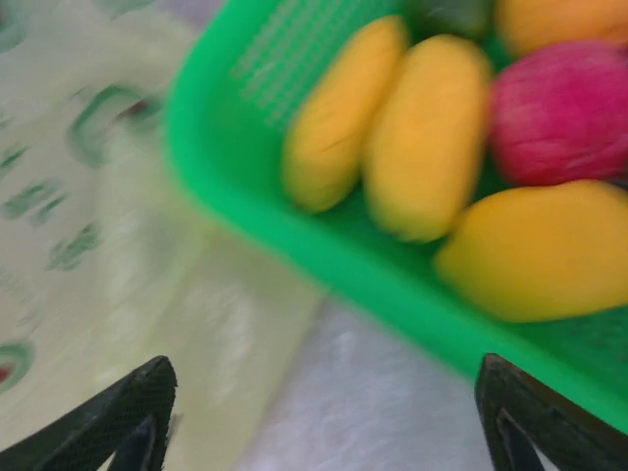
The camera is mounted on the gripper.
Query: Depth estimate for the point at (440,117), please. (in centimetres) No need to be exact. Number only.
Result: 19
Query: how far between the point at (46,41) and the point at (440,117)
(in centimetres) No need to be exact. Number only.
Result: 41
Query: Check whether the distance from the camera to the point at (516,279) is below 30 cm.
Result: yes
